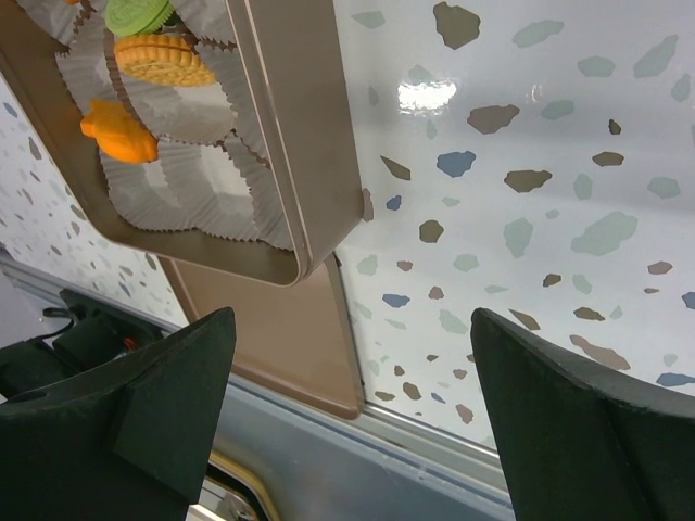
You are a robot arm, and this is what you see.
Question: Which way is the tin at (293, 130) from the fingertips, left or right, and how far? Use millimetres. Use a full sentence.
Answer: To be in line with the tin at (293, 130), the fingertips should slide 24 mm left.

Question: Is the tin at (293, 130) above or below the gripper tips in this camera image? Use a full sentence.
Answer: In the camera image, the tin at (293, 130) is above the gripper tips.

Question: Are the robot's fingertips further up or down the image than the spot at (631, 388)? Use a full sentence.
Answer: The robot's fingertips are further up in the image.

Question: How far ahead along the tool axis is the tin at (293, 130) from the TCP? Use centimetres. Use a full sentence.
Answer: Along the tool axis, the tin at (293, 130) sits beyond the tool tip by 7.0 cm.

